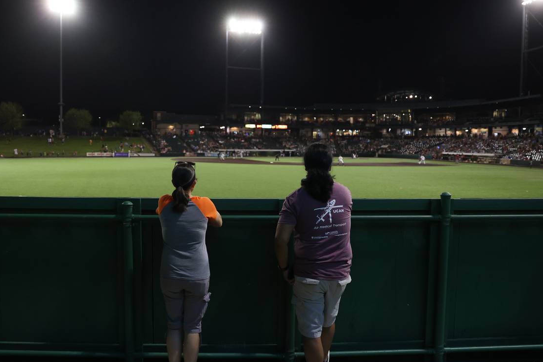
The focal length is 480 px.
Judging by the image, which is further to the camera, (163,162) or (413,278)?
(163,162)

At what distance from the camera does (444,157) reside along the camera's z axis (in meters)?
68.0

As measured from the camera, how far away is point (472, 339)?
14.9ft

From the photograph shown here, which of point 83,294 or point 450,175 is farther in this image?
point 450,175

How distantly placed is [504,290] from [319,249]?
209cm

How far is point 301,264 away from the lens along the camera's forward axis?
372 cm

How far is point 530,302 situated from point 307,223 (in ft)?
8.31

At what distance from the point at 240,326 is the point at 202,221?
121 centimetres

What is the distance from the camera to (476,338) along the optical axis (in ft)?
14.9

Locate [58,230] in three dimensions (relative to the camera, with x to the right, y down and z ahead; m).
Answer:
(-1.93, 0.45, 4.27)

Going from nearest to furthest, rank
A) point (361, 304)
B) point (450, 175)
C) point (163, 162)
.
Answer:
point (361, 304) < point (450, 175) < point (163, 162)

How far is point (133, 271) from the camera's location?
421 centimetres

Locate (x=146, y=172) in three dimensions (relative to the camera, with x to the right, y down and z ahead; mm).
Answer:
(-8826, -556, 33516)

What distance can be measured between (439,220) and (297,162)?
51.1 m

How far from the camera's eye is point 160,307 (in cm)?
430

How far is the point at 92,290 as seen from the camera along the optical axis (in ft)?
14.1

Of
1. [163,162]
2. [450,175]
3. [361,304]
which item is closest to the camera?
[361,304]

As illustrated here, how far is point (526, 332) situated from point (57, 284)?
4460mm

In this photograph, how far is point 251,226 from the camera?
4.32 metres

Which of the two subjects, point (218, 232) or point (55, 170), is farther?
point (55, 170)

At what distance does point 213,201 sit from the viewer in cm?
417

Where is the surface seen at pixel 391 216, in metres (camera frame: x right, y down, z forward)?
(1.09, 0.32, 4.36)

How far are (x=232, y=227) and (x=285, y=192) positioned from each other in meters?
16.7
